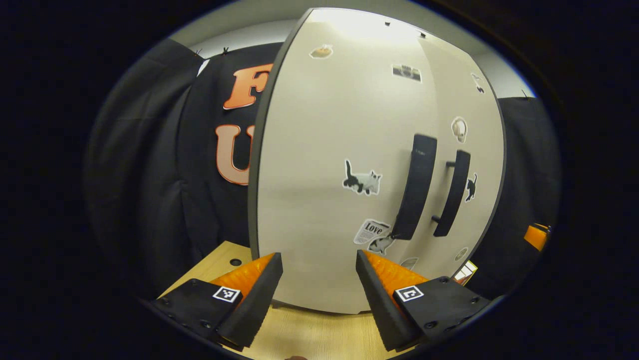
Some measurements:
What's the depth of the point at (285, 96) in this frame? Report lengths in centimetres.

20.3

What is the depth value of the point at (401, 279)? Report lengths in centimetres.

8.3

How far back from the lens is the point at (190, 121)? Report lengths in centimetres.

59.1

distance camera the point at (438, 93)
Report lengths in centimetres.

17.5

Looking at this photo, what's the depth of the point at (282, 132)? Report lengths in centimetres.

21.1

